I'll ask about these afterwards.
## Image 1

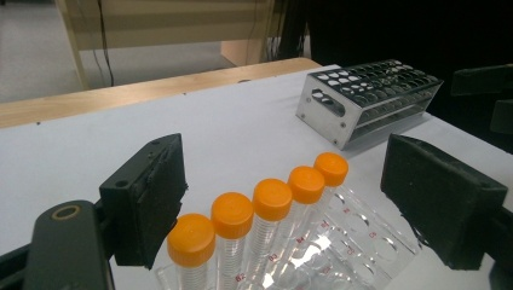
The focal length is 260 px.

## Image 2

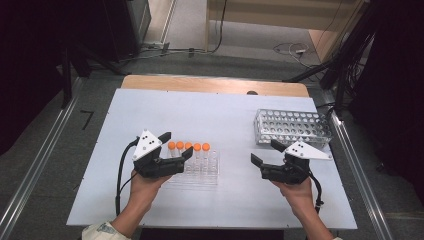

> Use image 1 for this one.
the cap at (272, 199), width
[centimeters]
2.0
